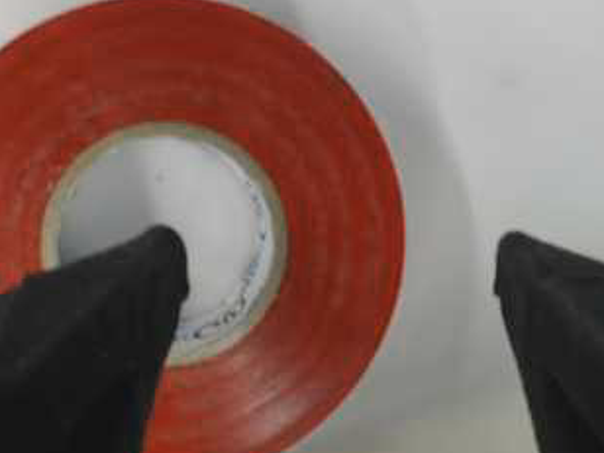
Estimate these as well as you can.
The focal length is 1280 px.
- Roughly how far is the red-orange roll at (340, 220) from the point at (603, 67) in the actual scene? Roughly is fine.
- 6 cm.
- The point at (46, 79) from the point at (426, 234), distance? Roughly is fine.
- 7 cm.
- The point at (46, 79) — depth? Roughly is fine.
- 19 cm.
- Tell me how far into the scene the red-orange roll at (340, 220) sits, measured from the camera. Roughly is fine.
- 20 cm.
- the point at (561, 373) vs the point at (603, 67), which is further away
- The point at (603, 67).
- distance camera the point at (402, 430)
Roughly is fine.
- 22 cm.
